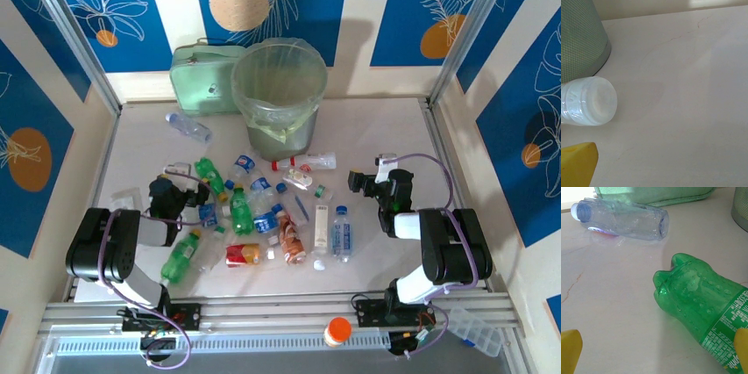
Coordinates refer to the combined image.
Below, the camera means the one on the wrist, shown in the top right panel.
1. Does the end effector have to travel left to line up with the bin at column 573, row 39?
Yes
2. In the picture from the camera on the wrist, what's the up/down difference between the bin at column 573, row 39 and the gripper's direction line? Answer in inches. Round it.
I'd say 2 in up.
3. Is the bin at column 573, row 39 still farther away than 4 in along the line the tool tip is pointing?
Yes
